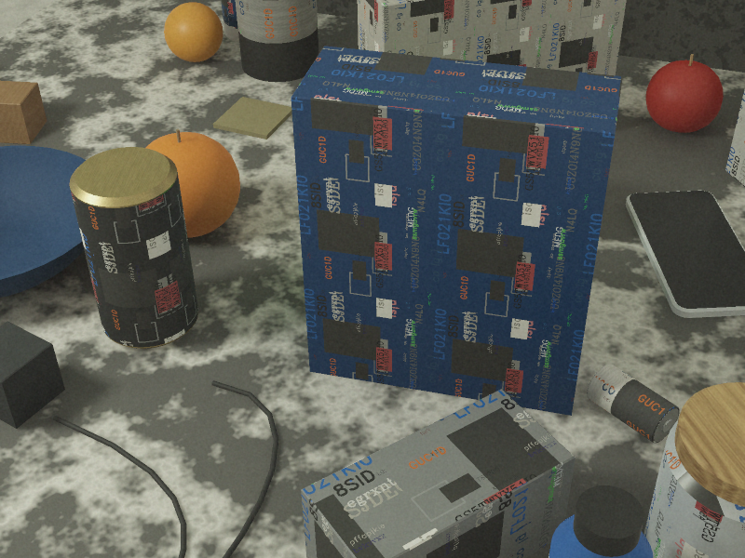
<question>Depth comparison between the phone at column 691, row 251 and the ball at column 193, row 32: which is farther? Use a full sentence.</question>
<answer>Seen from the camera, of the phone at column 691, row 251 and the ball at column 193, row 32 the further one is the ball.</answer>
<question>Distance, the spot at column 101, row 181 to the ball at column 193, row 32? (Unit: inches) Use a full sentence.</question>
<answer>The estimated distance from the ball at column 193, row 32 to the spot at column 101, row 181 is 15.4 inches.</answer>
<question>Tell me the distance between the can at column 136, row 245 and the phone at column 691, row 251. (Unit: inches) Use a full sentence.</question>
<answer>The estimated distance from the phone at column 691, row 251 to the can at column 136, row 245 is 15.6 inches.</answer>
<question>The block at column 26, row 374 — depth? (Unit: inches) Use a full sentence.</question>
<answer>From where the picture was taken, the block at column 26, row 374 is about 24.7 inches away.</answer>
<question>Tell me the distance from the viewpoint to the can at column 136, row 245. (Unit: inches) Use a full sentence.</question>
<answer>The distance between the lens and the can at column 136, row 245 is 25.1 inches.</answer>
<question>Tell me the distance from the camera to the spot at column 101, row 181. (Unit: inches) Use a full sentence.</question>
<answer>Along the camera's viewing axis, the spot at column 101, row 181 is 24.9 inches out.</answer>
